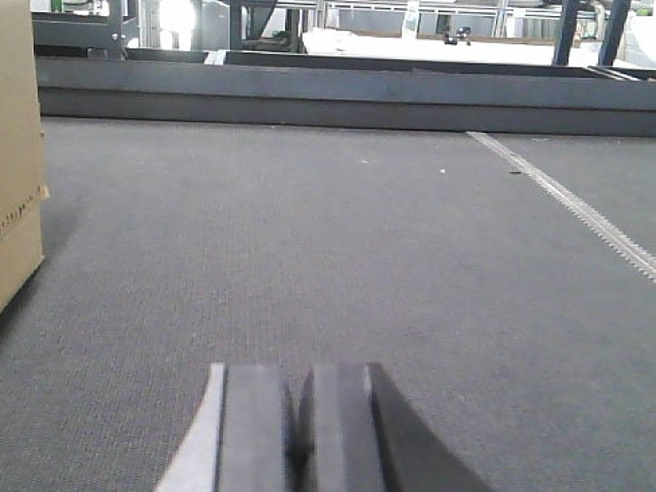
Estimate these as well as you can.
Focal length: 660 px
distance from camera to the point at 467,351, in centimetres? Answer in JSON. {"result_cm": 43.5}
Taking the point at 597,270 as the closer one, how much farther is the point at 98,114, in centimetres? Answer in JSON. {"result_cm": 34.4}
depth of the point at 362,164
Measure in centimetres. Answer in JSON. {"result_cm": 80.5}
